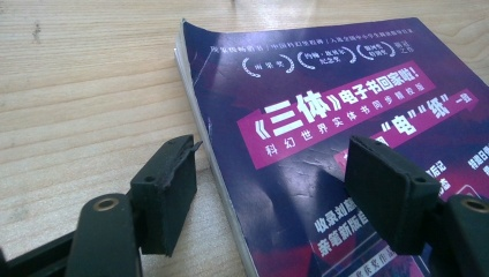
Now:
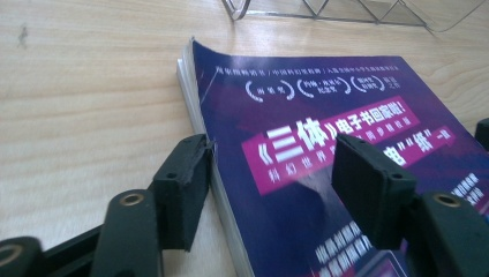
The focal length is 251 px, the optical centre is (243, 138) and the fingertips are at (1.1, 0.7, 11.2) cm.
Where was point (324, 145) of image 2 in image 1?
[326, 116]
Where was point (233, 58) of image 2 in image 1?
[229, 36]
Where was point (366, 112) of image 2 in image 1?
[372, 81]
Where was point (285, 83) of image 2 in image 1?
[284, 57]
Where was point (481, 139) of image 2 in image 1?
out of view
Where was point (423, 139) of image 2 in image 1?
[439, 104]
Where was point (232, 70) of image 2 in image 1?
[228, 49]
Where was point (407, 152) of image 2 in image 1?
[419, 120]
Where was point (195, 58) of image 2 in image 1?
[187, 40]
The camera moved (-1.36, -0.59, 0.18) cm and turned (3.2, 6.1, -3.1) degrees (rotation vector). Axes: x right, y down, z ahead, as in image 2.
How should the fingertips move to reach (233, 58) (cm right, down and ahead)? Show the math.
In image 1: (229, 36)
Lens distortion: small
With the camera's turn undone = (229, 36) rotated by (-3.2, -6.1, 3.1) degrees = (208, 50)
Disparity in x = 208 − 233 = -25 px
Pixels from centre = 208 − 243 = -35 px
Depth = (focal length × move right − pixels from centre × move ahead) ÷ disparity = (251 × (-1.36) − (-35) × 0.18) ÷ (-25) = (-341.36 − (-6.3)) ÷ (-25) = -335.06 ÷ (-25) = 13.4 cm
Right of the camera = (x − centre x) × depth ÷ focal length = (233 − 243) × 13.4 ÷ 251 = -0.5 cm
Down from the camera = (y − centre y) × depth ÷ focal length = (58 − 138) × 13.4 ÷ 251 = -4.3 cm
Offset = (right, down, depth) − fingertips = (-0.5, -4.3, 13.4) − (1.1, 0.7, 11.2) = (-1.6, -5.0, 2.2) cm
If I closed now, would that point be between the fingertips? no
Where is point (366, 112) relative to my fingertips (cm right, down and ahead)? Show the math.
In image 1: (372, 81)
Lens distortion: small
With the camera's turn undone = (372, 81) rotated by (-3.2, -6.1, 3.1) degrees = (341, 104)
Disparity in x = 341 − 366 = -25 px
Pixels from centre = 341 − 243 = 98 px
Depth = (focal length × move right − pixels from centre × move ahead) ÷ disparity = (251 × (-1.36) − 98 × 0.18) ÷ (-25) = (-341.36 − 17.64) ÷ (-25) = -359 ÷ (-25) = 14.4 cm
Right of the camera = (x − centre x) × depth ÷ focal length = (366 − 243) × 14.4 ÷ 251 = 7.1 cm
Down from the camera = (y − centre y) × depth ÷ focal length = (112 − 138) × 14.4 ÷ 251 = -1.5 cm
Offset = (right, down, depth) − fingertips = (7.1, -1.5, 14.4) − (1.1, 0.7, 11.2) = (6.0, -2.2, 3.2) cm
If I closed now, would that point be between the fingertips? no
